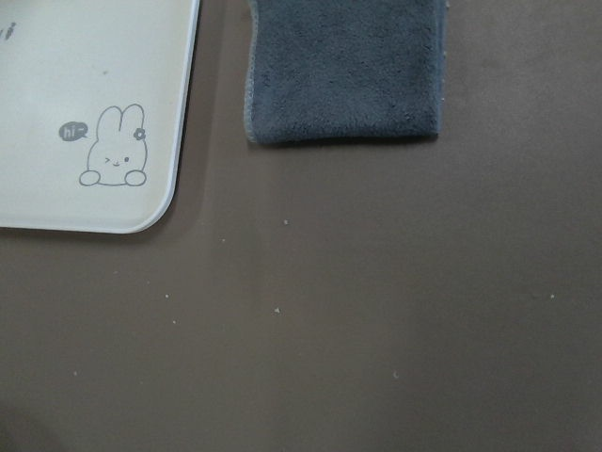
(1) What's the distance between point (317, 333) and point (309, 86)? (in cm)
Solution: ~15.6 centimeters.
(2) What's the distance between point (276, 305) and point (205, 55)? (in cm)
Solution: ~19.1 centimeters.
(3) What's the distance between point (186, 61) and point (565, 93)? (in cm)
Solution: ~24.5 centimeters.
(4) Along the viewing direction, how far away is point (352, 409)? (in cm)
Solution: ~25.0 centimeters.
